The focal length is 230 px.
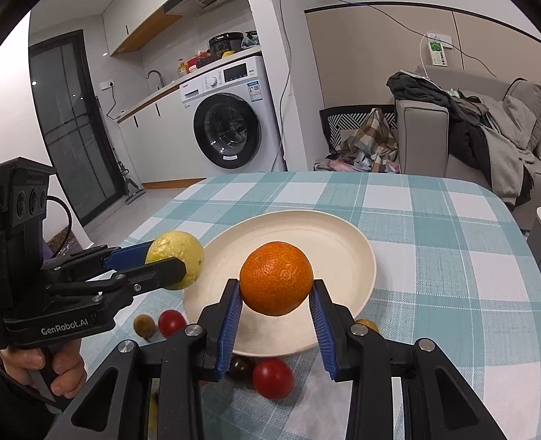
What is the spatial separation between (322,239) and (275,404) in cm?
19.0

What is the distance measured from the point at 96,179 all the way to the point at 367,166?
2397 mm

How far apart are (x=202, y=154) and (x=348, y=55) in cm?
124.4

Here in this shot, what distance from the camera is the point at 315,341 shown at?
0.14 m

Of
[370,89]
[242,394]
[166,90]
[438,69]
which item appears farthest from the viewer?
[166,90]

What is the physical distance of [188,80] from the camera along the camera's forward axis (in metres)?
1.24

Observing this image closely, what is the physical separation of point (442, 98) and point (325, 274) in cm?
87.7

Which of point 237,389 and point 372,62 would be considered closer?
point 237,389

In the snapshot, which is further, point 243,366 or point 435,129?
point 435,129

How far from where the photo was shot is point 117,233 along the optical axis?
1.53 metres

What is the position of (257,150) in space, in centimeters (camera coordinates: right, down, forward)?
(-7.4, -39.0, 125.3)

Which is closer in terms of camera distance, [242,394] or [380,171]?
[242,394]

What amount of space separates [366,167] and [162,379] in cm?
143.9

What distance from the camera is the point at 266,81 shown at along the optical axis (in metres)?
1.06

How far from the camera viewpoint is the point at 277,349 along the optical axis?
162 millimetres

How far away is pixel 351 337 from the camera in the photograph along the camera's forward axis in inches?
2.81

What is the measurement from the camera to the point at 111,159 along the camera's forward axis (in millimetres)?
1907

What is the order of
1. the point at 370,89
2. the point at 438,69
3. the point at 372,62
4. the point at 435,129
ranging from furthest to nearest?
the point at 370,89 > the point at 372,62 > the point at 438,69 > the point at 435,129

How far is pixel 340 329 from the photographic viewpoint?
0.08m

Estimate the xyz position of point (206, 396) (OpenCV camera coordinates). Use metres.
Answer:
(-0.054, 0.144, 0.142)

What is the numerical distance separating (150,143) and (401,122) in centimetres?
192.2

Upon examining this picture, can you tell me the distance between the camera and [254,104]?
111.4 cm

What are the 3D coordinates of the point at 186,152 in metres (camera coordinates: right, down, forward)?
(-0.644, -0.522, 1.641)
